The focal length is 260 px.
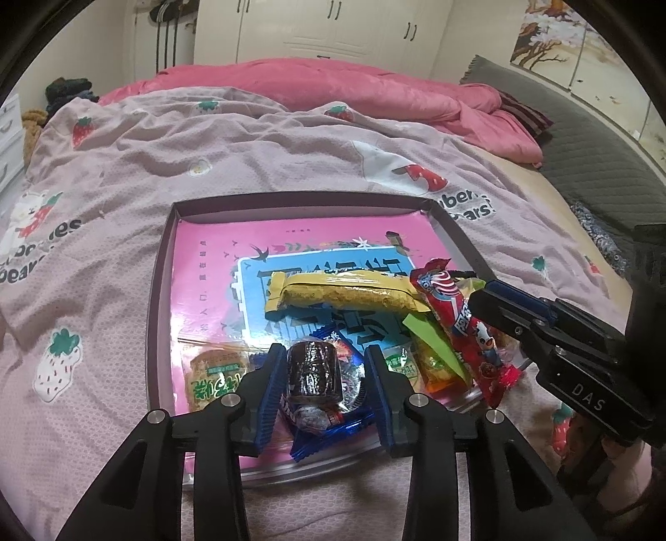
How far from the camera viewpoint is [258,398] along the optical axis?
79 millimetres

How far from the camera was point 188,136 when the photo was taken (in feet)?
0.93

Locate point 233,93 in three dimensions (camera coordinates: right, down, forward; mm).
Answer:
(-191, -386, 387)

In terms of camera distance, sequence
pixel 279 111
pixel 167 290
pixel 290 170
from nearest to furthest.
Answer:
1. pixel 167 290
2. pixel 290 170
3. pixel 279 111

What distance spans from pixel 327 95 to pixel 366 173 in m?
0.33

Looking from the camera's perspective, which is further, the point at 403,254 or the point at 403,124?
the point at 403,124

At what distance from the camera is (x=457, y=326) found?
15.7 centimetres

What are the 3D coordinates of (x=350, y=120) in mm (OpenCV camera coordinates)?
(45, -326, 433)

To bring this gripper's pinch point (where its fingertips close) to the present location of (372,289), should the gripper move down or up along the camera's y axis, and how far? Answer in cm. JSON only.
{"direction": "up", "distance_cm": 3.2}

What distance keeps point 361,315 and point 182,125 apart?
40.4 centimetres

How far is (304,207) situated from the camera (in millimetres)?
256

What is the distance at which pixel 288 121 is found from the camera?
0.39 m

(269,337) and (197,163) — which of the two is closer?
(269,337)

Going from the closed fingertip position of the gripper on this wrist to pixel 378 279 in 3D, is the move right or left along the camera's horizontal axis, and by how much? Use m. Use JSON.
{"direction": "right", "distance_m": 0.036}

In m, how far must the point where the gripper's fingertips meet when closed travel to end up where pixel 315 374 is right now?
0.02

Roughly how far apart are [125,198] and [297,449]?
0.30 metres

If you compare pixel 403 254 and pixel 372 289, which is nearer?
pixel 372 289

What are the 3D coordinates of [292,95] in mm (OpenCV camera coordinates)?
(-80, -432, 464)

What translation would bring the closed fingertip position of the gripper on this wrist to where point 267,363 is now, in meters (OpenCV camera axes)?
(-0.024, -0.003, -0.031)

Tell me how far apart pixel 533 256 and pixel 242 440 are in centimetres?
42.3

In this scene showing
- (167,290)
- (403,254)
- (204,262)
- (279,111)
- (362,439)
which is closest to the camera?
(362,439)

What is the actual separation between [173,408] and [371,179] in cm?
35.4

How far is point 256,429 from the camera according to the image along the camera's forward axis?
0.218ft

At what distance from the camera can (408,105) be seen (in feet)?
2.01

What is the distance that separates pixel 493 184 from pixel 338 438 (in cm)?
55.0

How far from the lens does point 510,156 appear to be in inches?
32.37

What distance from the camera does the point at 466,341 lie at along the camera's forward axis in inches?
6.05
